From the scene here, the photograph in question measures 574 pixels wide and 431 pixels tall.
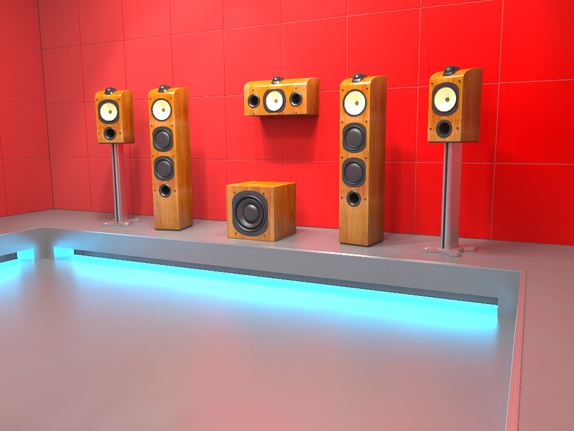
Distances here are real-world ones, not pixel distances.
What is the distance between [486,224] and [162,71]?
2812 mm

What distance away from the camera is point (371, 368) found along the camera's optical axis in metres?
2.08

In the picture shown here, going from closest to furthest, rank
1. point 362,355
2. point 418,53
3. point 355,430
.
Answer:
point 355,430
point 362,355
point 418,53

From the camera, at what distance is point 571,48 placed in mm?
3044

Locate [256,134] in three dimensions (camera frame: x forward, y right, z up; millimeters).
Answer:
(4015, -235, 624)

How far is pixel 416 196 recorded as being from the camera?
3552mm

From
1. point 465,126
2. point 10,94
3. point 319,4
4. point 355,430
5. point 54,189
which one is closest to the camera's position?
point 355,430

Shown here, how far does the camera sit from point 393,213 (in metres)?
3.64

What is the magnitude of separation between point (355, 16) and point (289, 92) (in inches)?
26.9

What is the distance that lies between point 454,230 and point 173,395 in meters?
1.89

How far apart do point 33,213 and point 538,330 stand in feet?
14.5

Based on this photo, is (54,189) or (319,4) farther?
(54,189)

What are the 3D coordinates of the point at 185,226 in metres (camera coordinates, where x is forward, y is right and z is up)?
(3.89, -0.76, -0.08)

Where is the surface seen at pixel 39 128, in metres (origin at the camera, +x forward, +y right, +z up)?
(4.89, -2.33, 0.81)

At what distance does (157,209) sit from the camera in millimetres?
3820

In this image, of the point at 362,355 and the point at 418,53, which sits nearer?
the point at 362,355

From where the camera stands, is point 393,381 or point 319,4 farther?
point 319,4

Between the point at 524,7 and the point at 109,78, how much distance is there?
3.32 m

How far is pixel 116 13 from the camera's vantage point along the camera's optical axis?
14.5 ft

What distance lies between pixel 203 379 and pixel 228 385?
113 millimetres

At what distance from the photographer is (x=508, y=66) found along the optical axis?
3201 mm

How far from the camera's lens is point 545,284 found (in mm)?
2362

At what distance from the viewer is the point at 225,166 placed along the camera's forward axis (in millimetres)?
4172
